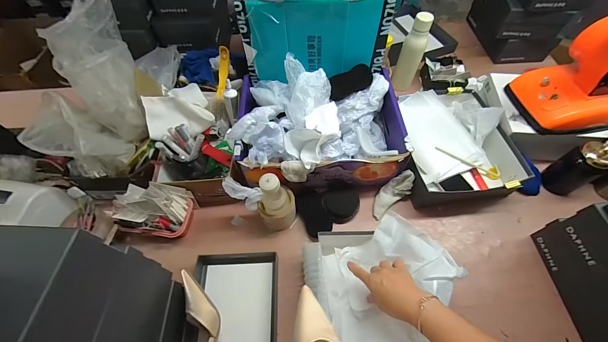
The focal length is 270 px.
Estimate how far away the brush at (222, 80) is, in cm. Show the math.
Opposite edges: (221, 46), (220, 120)
Real span across the view ≈ 21.1 cm
Apparent span = √((221 − 220)² + (120 − 46)²) = 74 px
Depth = focal length × real span / apparent span = 270 × 21.1 / 74 = 77.0 cm
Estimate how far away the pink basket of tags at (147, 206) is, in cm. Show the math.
Opposite edges: (112, 202), (191, 214)
Real span across the view ≈ 19.1 cm
Apparent span = √((191 − 112)² + (214 − 202)²) = 80 px
Depth = focal length × real span / apparent span = 270 × 19.1 / 80 = 64.5 cm
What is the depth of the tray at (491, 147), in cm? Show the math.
Opposite edges: (410, 168), (531, 168)
Real span across the view ≈ 32.6 cm
Apparent span = 531 − 410 = 121 px
Depth = focal length × real span / apparent span = 270 × 32.6 / 121 = 72.7 cm
